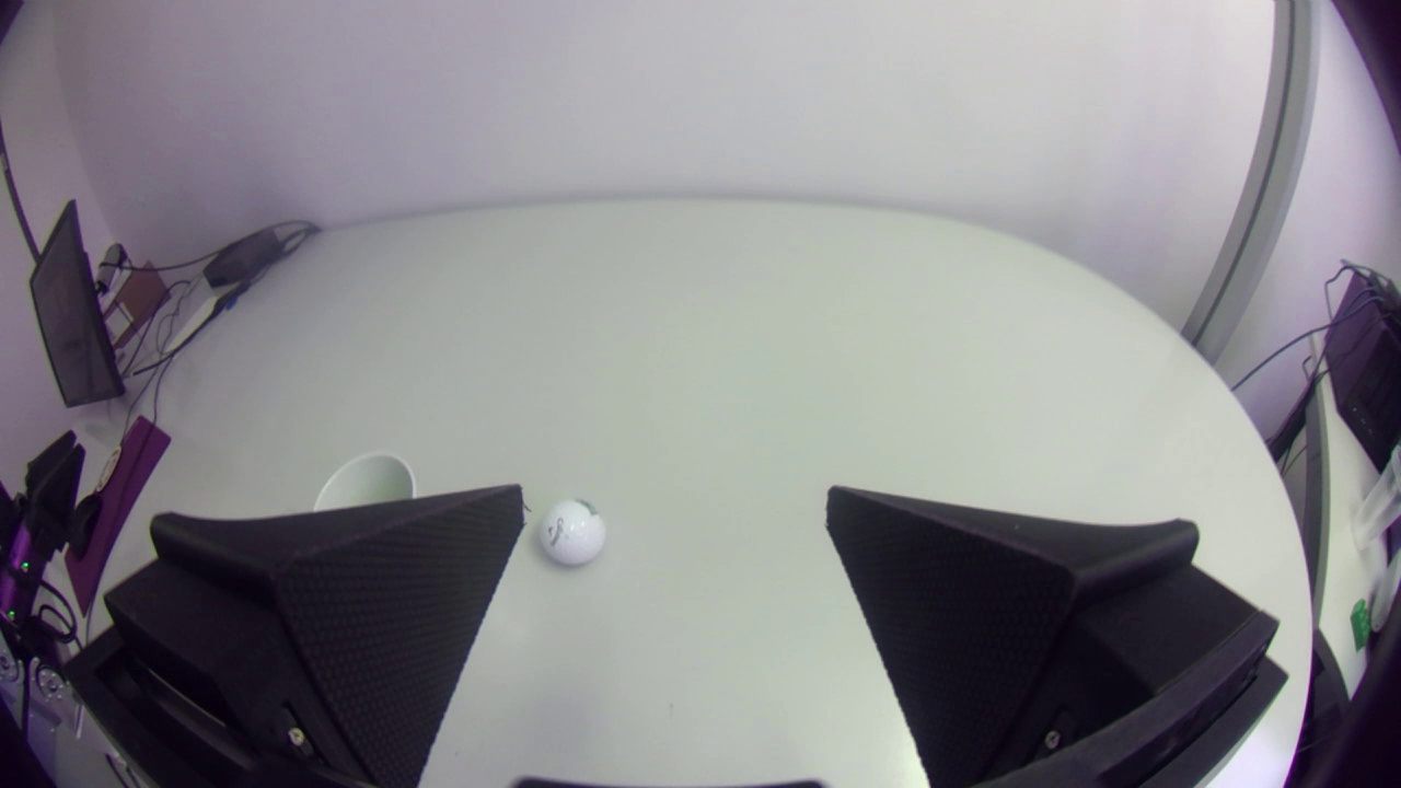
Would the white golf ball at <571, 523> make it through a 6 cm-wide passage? Yes.
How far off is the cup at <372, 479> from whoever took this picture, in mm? Its depth is about 269 mm.
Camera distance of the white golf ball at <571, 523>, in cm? It's roughly 30.1 cm from the lens.
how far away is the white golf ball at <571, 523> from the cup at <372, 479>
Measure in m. That's roughly 0.133 m.
